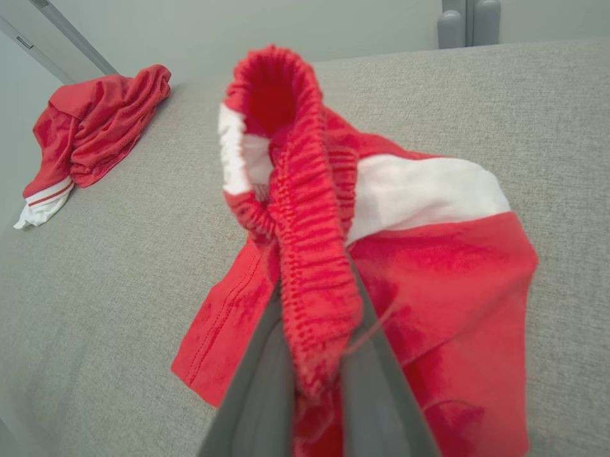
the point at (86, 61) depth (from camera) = 0.89 meters
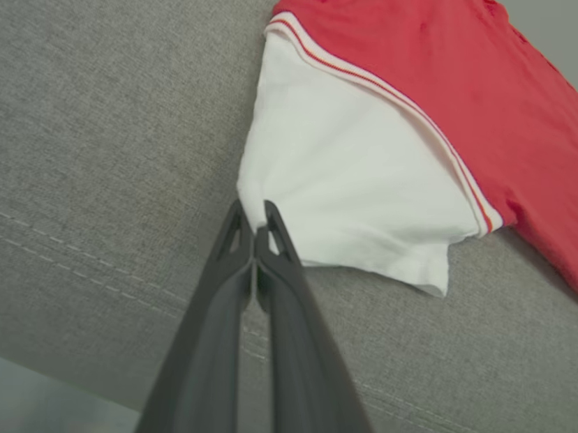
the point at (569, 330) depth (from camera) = 0.22 meters
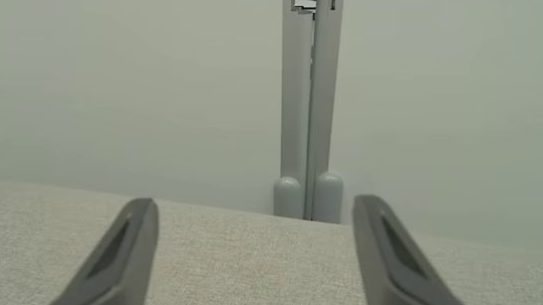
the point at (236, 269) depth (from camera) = 0.31 meters
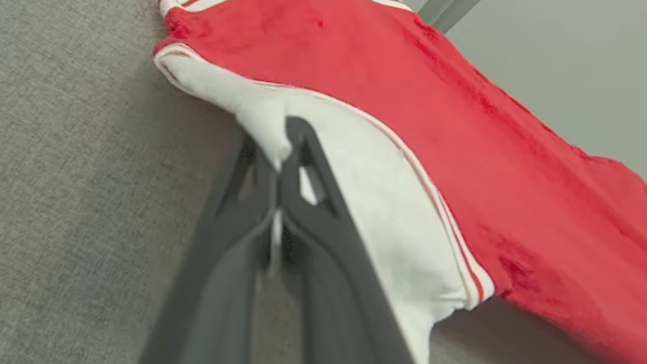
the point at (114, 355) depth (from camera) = 0.16 meters
